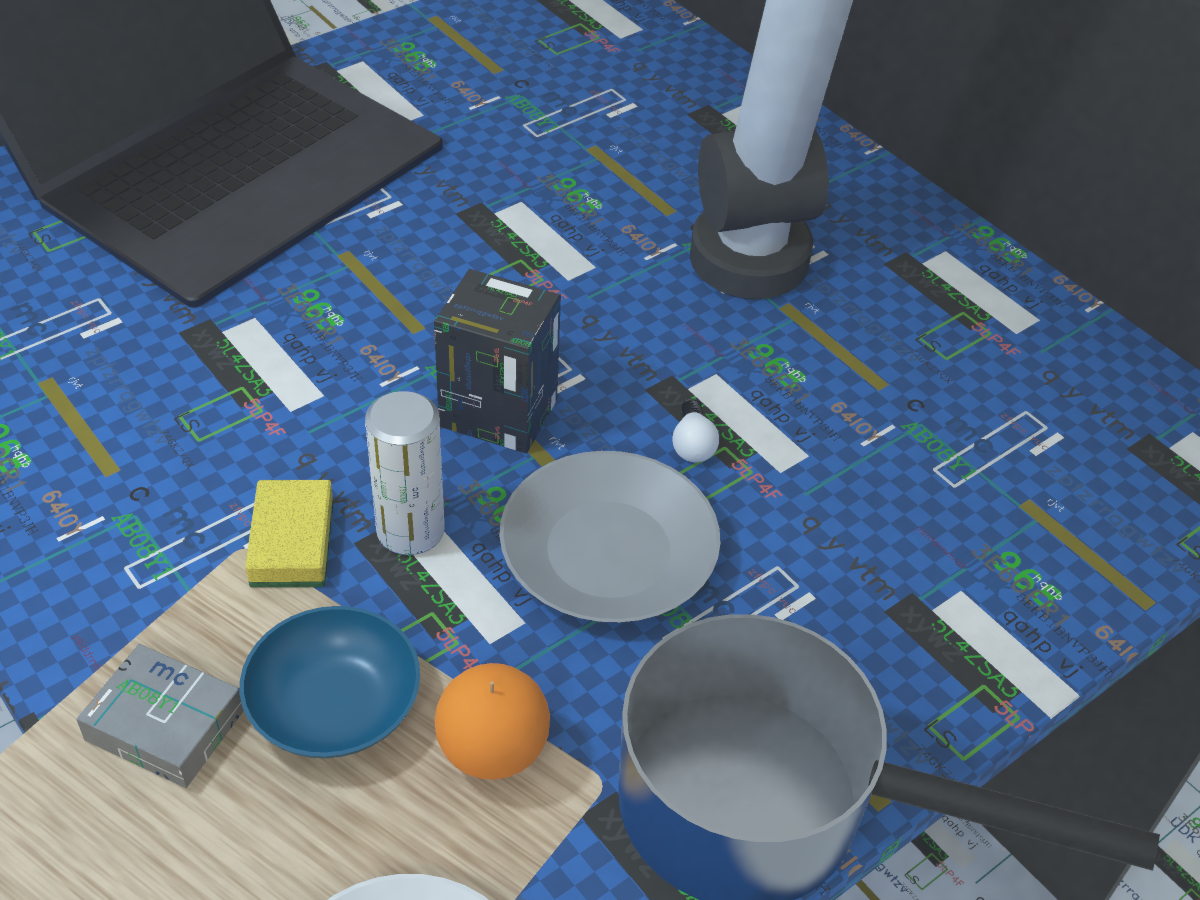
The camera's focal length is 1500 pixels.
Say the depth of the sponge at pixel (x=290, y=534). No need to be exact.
roughly 1137 millimetres
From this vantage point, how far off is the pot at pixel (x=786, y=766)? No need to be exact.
roughly 1046 millimetres
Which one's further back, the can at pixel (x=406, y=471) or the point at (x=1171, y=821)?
the point at (x=1171, y=821)
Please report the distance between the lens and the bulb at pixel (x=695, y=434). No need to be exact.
roughly 1214 millimetres
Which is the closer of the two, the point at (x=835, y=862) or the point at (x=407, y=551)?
the point at (x=835, y=862)
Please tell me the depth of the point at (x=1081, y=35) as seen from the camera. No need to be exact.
roughly 1289 millimetres
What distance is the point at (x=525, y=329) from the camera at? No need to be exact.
roughly 1163 millimetres
